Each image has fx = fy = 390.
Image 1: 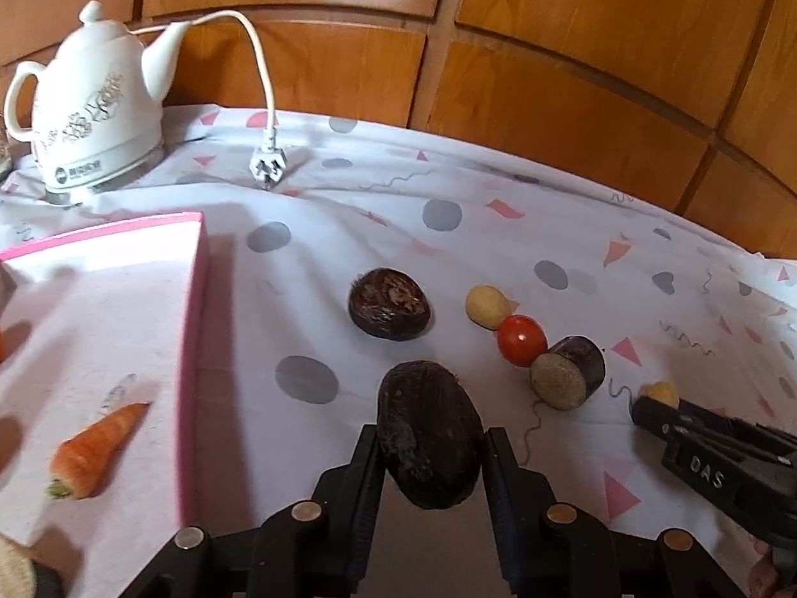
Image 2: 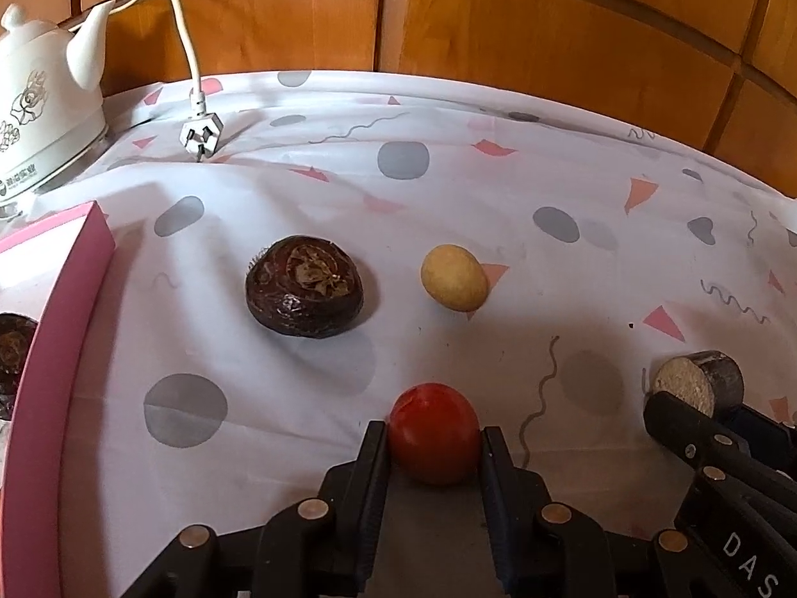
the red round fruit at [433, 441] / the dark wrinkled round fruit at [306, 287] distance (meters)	0.07
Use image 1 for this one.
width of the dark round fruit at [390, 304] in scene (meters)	0.05
